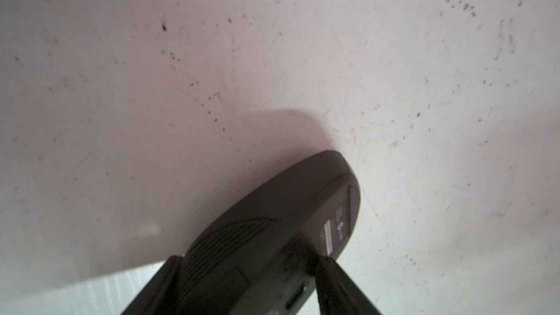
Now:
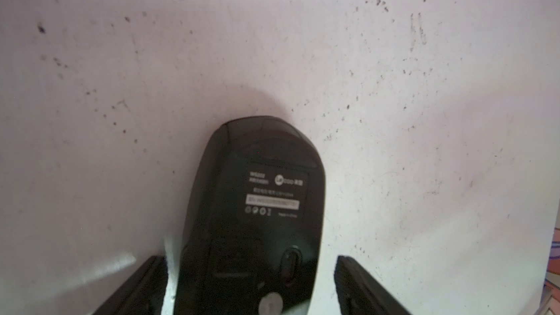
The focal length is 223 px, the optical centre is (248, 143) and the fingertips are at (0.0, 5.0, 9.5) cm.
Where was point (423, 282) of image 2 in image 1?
[474, 306]
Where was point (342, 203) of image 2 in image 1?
[399, 210]
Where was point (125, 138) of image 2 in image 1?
[215, 126]
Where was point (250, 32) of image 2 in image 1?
[332, 35]
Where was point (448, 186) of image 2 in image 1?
[517, 210]
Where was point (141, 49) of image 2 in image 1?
[238, 47]
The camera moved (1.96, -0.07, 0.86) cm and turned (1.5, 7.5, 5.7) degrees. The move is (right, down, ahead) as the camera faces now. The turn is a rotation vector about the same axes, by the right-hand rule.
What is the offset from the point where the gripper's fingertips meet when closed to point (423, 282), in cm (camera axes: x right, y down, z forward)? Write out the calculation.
Same point in image 1: (474, 306)
Lens distortion: small, but non-square pixels can throw off triangulation
Depth ~ 20.2 cm
Right of the camera ~ 15.9 cm
Down from the camera ~ 11.8 cm
From the fingertips = (right, down, depth) - fingertips = (15.9, 11.8, 20.2) - (0.0, 5.0, 9.5) = (15.9, 6.8, 10.7) cm
Is that point where the fingertips would close? no
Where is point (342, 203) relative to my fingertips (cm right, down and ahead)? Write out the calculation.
Same point in image 1: (399, 210)
Lens distortion: small
Corrected for the turn = (399, 210) rotated by (-1.5, -7.5, -5.7) degrees = (366, 198)
Shift in x = 366 - 342 = 24 px
Pixels from centre = 366 - 248 = 118 px
Depth = (focal length * move right - pixels from centre * move ahead) / shift = (223 * 1.96 - 118 * 0.86) / 24 = (437.08 - 101.48) / 24 = 335.6 / 24 = 14.0 cm
Right of the camera ~ 5.9 cm
Down from the camera ~ 3.5 cm
From the fingertips = (right, down, depth) - fingertips = (5.9, 3.5, 14.0) - (0.0, 5.0, 9.5) = (5.9, -1.5, 4.5) cm
Is that point where the fingertips would close? no
